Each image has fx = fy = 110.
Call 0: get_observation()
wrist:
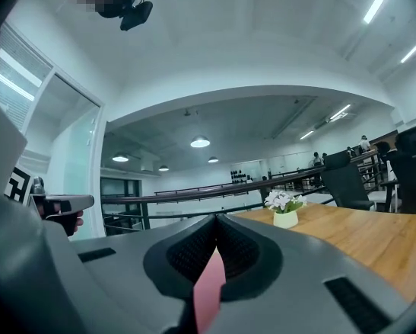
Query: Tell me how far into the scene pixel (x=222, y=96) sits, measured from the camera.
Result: approx. 1.46 m
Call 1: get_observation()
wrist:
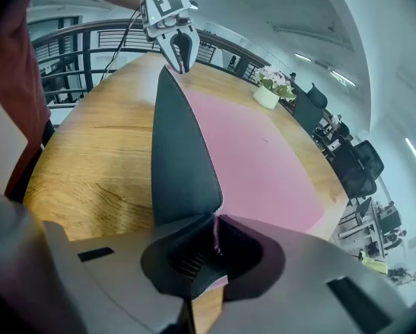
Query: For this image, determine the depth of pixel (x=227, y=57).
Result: approx. 3.78 m
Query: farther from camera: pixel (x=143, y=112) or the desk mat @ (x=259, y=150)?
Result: the desk mat @ (x=259, y=150)
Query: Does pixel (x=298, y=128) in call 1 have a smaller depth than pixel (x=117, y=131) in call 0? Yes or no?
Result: yes
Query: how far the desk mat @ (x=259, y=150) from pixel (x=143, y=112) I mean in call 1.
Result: approx. 0.25 m
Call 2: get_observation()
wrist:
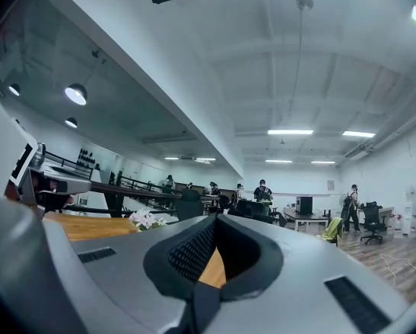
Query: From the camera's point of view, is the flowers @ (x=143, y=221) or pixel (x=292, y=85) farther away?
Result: pixel (x=292, y=85)
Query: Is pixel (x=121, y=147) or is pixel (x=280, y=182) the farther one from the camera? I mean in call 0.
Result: pixel (x=121, y=147)
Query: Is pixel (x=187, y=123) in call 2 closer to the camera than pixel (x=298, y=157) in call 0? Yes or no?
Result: yes
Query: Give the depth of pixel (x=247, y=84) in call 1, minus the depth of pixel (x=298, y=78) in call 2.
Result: -1.08 m
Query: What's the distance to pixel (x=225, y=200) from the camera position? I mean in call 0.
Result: approx. 5.06 m
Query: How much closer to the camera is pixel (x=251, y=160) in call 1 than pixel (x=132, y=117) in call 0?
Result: 1.39 m
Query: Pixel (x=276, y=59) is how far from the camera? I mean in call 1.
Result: approx. 3.62 m
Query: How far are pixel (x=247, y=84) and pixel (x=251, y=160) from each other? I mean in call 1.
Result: approx. 0.78 m
